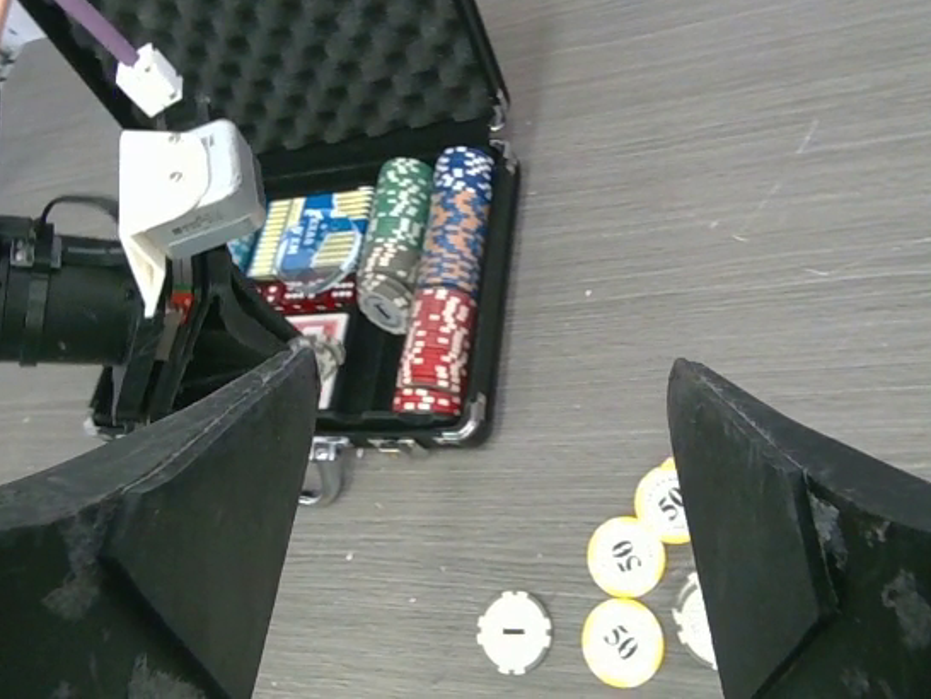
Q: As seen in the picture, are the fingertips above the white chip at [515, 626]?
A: Yes.
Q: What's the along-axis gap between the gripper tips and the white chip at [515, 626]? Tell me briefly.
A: About 2.5 centimetres, forward only.
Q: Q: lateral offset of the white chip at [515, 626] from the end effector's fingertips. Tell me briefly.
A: 1.0 centimetres right to line up with the white chip at [515, 626].
